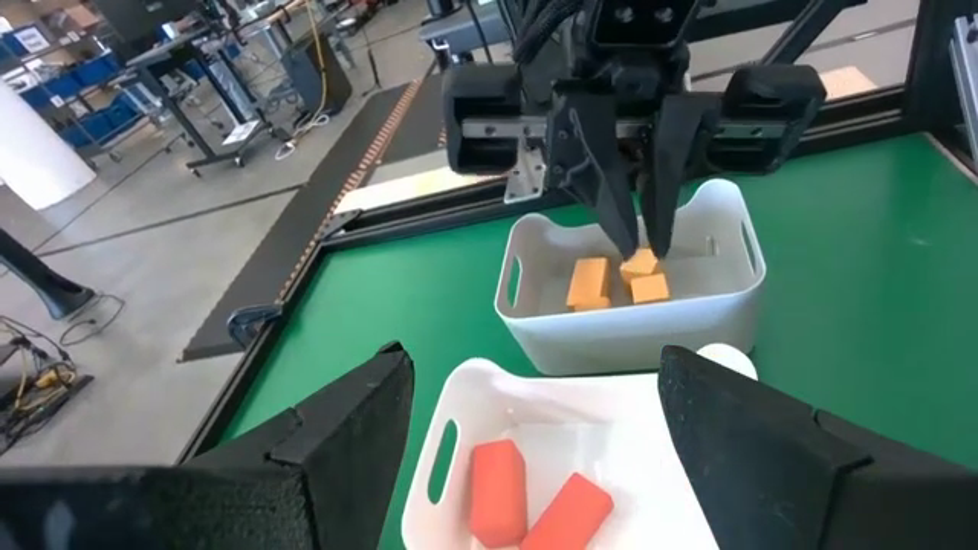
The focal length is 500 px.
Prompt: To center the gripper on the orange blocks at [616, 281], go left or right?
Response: right

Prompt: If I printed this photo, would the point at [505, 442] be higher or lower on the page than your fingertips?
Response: lower

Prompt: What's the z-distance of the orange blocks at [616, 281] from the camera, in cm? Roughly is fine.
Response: 49 cm

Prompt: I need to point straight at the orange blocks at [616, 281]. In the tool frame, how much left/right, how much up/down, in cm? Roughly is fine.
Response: 11 cm to the right, 11 cm down

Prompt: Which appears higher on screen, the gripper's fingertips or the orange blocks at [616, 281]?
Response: the orange blocks at [616, 281]

